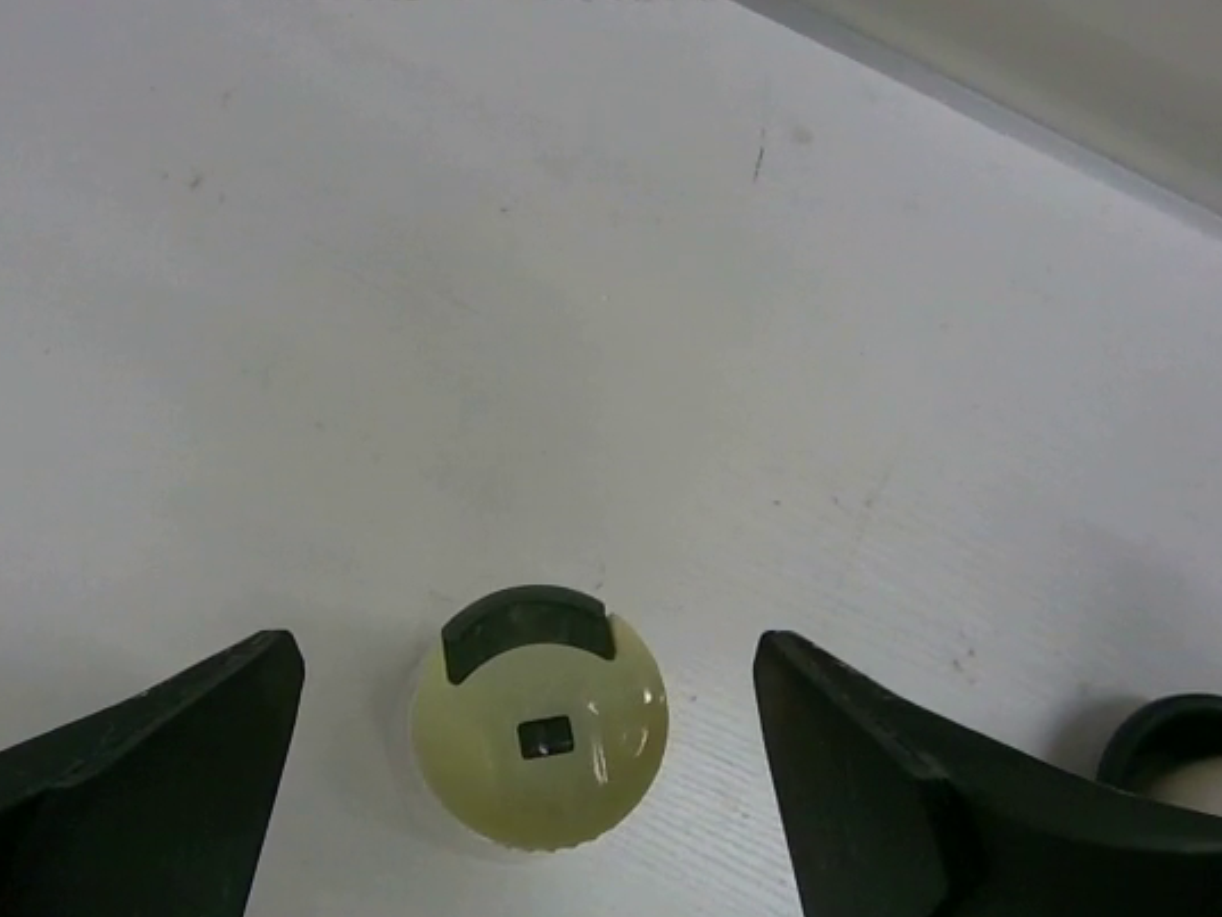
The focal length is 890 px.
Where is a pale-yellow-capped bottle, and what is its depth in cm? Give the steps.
Pixel: (540, 747)
Edge pixels: (539, 588), (539, 849)
Span in the image = 849 − 588 = 261 px
Real span ≈ 4.7 cm
Distance from the camera = focal length × real span / span in the image = 890 × 4.7 / 261 = 16.0 cm
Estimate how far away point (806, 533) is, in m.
0.290
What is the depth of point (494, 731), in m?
0.156
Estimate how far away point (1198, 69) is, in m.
0.329
